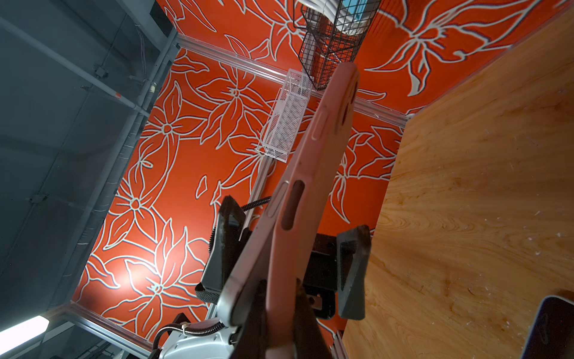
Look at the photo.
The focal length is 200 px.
### how far away is the pink case at (310, 155) from the camera in this shot
A) 93 millimeters
B) 184 millimeters
C) 366 millimeters
A)

### does pixel (481, 262) sit closer to the lens than pixel (390, 171) does
A) No
B) Yes
B)

### Depth order question: does pixel (203, 223) come after pixel (360, 283) going away from the camera?
A) Yes
B) No
A)

